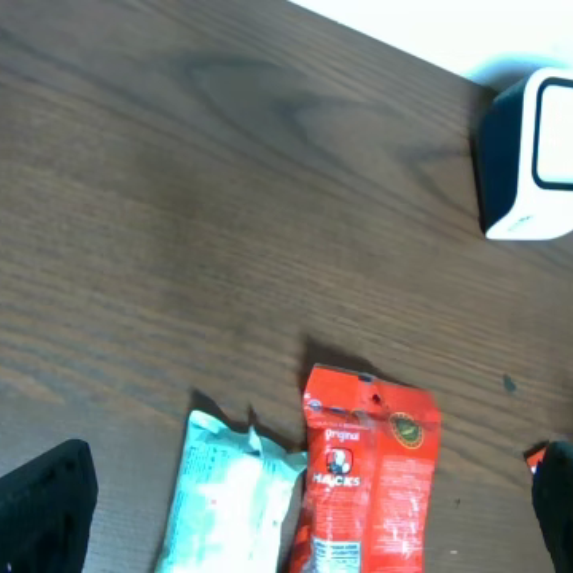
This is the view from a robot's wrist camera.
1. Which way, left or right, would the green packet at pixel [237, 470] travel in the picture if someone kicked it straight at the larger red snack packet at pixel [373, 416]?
right
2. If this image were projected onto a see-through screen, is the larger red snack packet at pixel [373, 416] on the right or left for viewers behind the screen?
left
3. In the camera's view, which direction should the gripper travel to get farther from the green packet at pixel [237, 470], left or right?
right
